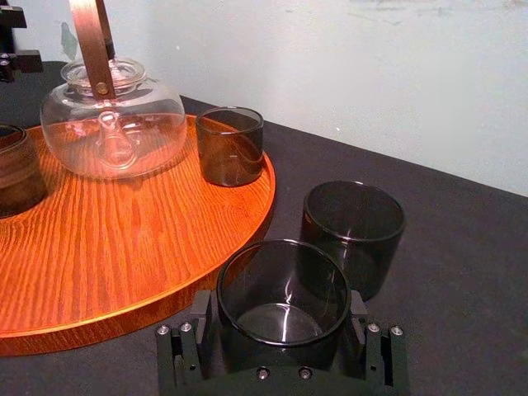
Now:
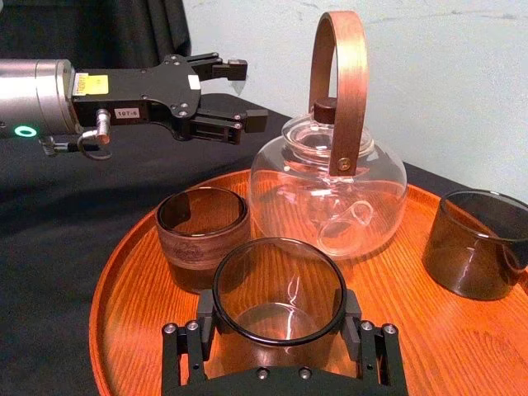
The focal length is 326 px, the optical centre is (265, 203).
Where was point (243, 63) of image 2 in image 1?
[19, 9]
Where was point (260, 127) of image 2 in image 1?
[35, 67]
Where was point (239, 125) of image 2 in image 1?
[6, 62]
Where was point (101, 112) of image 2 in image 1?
out of view
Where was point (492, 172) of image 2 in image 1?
[275, 104]
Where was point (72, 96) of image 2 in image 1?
out of view
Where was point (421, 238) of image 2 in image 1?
hidden
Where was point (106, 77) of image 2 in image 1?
out of view
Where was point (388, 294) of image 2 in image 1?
[166, 194]
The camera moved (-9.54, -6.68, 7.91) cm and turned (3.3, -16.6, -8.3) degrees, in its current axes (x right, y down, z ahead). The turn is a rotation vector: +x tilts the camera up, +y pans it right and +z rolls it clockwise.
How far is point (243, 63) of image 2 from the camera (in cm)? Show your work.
In image 1: (19, 9)
Lens distortion: small
With the camera's turn undone = (19, 9) rotated by (-3.3, 16.6, 8.3) degrees = (171, 36)
Parallax in x = 171 - 243 = -72 px
Pixels from centre = 171 - 265 = -94 px
Depth = (focal length * move right - pixels from centre * move ahead) / parallax = (326 * (-9.54) - (-94) * 7.91) / (-72) = (-3110.04 - (-743.54)) / (-72) = -2366.5 / (-72) = 32.9 cm
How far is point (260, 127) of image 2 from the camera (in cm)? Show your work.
In image 1: (35, 67)
Lens distortion: small
With the camera's turn undone = (35, 67) rotated by (-3.3, 16.6, 8.3) degrees = (175, 84)
Parallax in x = 175 - 260 = -85 px
Pixels from centre = 175 - 265 = -90 px
Depth = (focal length * move right - pixels from centre * move ahead) / parallax = (326 * (-9.54) - (-90) * 7.91) / (-85) = (-3110.04 - (-711.9)) / (-85) = -2398.14 / (-85) = 28.2 cm
